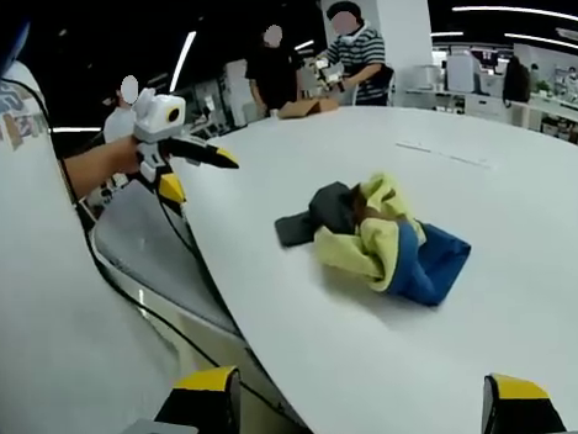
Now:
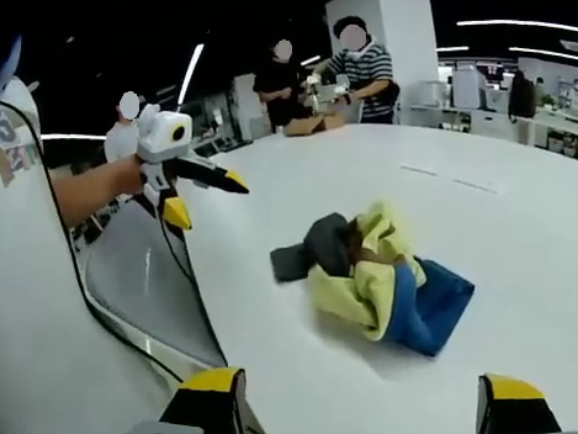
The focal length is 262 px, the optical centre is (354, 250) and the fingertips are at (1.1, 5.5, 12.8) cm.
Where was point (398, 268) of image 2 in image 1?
[401, 225]
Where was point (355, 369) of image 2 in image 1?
[360, 319]
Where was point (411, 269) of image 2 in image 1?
[412, 227]
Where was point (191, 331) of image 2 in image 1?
[198, 294]
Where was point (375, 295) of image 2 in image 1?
[381, 248]
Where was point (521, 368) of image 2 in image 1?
[516, 329]
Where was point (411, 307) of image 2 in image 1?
[414, 261]
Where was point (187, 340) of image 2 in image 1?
[196, 302]
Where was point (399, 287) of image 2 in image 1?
[403, 243]
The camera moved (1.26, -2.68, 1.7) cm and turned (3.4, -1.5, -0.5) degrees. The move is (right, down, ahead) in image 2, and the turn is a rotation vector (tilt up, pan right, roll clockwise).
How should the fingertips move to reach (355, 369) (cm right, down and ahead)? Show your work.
In image 1: (360, 319)
Lens distortion: too large to triangulate
Depth by eye ≈ 22.4 cm
Right of the camera ≈ 0.1 cm
Down from the camera ≈ 11.0 cm
From the fingertips = (right, down, depth) - fingertips = (0.1, 11.0, 22.4) - (1.1, 5.5, 12.8) = (-1.0, 5.5, 9.6) cm
Between the fingers? no
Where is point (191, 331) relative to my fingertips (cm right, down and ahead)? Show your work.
In image 1: (198, 294)
Lens distortion: too large to triangulate
Depth by eye ≈ 26.7 cm
Right of the camera ≈ -20.1 cm
Down from the camera ≈ 10.0 cm
From the fingertips = (right, down, depth) - fingertips = (-20.1, 10.0, 26.7) - (1.1, 5.5, 12.8) = (-21.2, 4.5, 13.9) cm
Between the fingers? no
